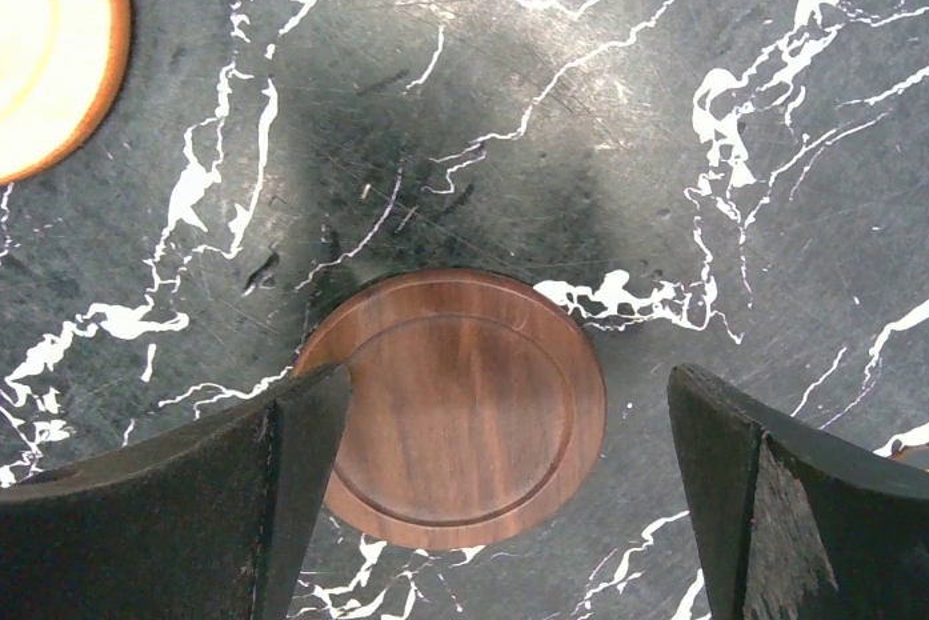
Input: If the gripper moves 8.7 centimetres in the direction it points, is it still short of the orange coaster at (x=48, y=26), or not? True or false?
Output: false
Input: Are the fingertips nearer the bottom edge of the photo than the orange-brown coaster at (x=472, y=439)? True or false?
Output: False.
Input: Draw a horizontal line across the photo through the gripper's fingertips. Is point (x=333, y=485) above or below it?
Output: Point (x=333, y=485) appears below the gripper's fingertips in the photo.
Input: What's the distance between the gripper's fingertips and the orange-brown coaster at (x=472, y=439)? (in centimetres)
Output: The gap is 2.8 centimetres.
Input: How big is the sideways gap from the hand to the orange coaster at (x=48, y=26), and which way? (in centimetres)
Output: 9.3 centimetres left, approximately.
